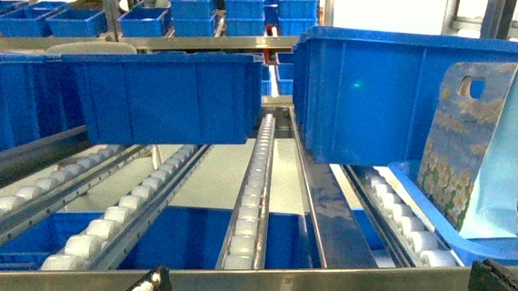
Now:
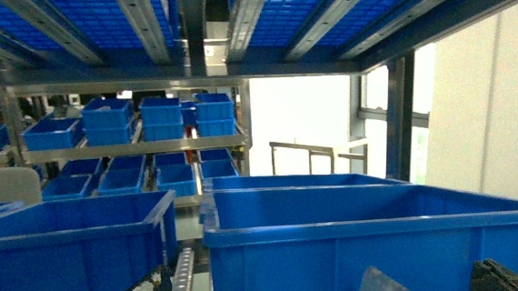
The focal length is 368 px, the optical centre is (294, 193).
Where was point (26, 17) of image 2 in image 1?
out of view
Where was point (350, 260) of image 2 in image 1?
[433, 73]
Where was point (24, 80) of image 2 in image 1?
out of view
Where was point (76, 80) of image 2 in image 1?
out of view
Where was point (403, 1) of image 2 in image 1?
out of view
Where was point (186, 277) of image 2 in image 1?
[270, 130]
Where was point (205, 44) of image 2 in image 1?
out of view
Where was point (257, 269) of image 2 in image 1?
[352, 67]
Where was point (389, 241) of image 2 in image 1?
[473, 60]
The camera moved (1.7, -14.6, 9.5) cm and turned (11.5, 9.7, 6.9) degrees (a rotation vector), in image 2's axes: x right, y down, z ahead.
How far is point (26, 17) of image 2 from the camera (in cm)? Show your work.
Same point in image 1: out of view, so can't triangulate
Depth ≈ 53.0 cm
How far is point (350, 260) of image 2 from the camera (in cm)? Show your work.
Same point in image 1: (433, 73)
Lens distortion: small
With the camera's turn undone = (433, 73) rotated by (-11.5, -9.7, -6.9) degrees = (351, 143)
Shift in y = 143 - 260 = -117 px
Pixels from centre = 143 - 193 = -50 px
Depth = (focal length × move down - pixels from centre × move ahead) / shift = (368 × (-14.6) - (-50) × 9.5) / (-117) = (-5372.8 - (-475)) / (-117) = -4897.8 / (-117) = 41.9 cm
